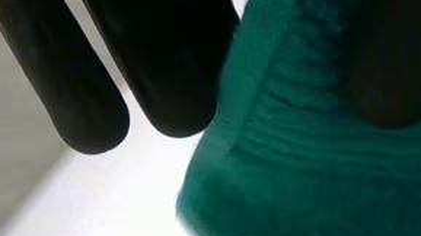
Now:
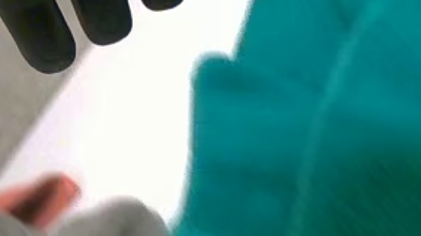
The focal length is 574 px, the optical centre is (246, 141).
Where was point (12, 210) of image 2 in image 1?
out of view
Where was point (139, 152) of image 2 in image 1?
out of view
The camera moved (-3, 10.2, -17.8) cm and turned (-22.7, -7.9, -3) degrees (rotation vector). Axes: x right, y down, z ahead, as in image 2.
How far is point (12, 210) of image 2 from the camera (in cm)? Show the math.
Same point in image 1: out of view, so can't triangulate
Estimated depth ≈ 48.7 cm
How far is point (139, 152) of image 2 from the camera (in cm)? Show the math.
Same point in image 1: out of view, so can't triangulate
Estimated depth ≈ 46.2 cm
